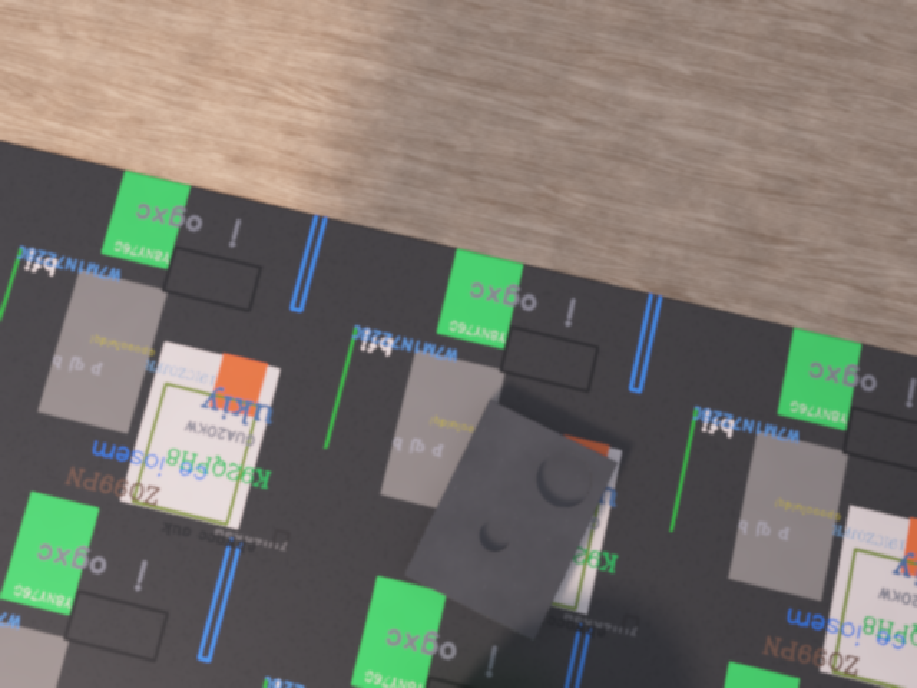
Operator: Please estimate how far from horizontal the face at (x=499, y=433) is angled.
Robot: 0°
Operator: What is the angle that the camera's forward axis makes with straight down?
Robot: 7°
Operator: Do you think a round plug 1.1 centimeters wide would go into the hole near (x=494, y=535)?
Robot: yes
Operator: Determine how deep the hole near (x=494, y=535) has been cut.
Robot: 0.4 centimeters
